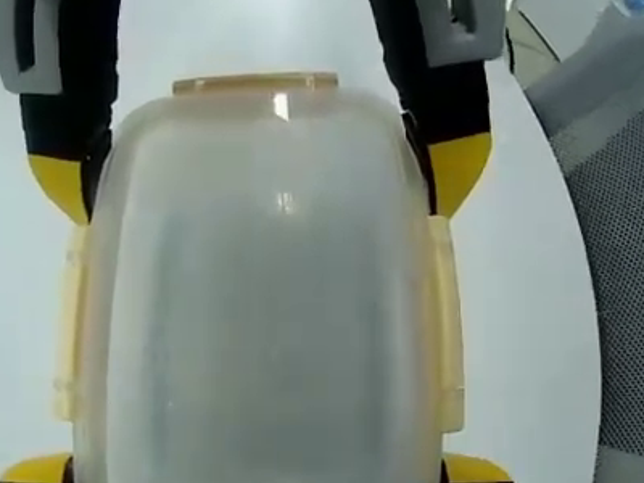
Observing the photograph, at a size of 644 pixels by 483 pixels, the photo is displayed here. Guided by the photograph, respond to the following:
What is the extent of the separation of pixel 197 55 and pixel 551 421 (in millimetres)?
342

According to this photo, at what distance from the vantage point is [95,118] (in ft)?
0.279

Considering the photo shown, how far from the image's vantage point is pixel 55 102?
72 millimetres

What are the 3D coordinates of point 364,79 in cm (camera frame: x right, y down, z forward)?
(3.3, -11.4, 22.0)

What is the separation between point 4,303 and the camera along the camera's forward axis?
0.468ft

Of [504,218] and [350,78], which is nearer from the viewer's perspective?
[504,218]

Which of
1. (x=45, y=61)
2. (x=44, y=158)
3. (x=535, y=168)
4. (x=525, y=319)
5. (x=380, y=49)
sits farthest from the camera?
(x=380, y=49)

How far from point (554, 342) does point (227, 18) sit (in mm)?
341

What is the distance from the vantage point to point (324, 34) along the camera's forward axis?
24.1 centimetres

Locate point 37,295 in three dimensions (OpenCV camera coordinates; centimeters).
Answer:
(-16.5, 2.5, 14.7)

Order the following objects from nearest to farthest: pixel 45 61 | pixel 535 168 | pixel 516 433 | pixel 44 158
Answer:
1. pixel 45 61
2. pixel 44 158
3. pixel 516 433
4. pixel 535 168

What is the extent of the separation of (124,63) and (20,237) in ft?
0.535

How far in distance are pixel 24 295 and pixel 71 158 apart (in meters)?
0.126

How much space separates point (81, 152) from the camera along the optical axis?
8.8cm

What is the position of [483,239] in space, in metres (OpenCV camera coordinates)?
(0.093, -0.005, 0.181)

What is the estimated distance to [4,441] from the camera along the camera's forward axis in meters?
0.109

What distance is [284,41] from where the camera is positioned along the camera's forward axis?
234 millimetres

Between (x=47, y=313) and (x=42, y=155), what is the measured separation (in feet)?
0.365

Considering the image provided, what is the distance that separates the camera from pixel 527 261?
0.588 feet

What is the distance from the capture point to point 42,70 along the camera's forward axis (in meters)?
0.062

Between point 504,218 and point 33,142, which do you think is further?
point 504,218

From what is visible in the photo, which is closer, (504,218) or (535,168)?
(504,218)

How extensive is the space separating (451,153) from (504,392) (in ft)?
0.423
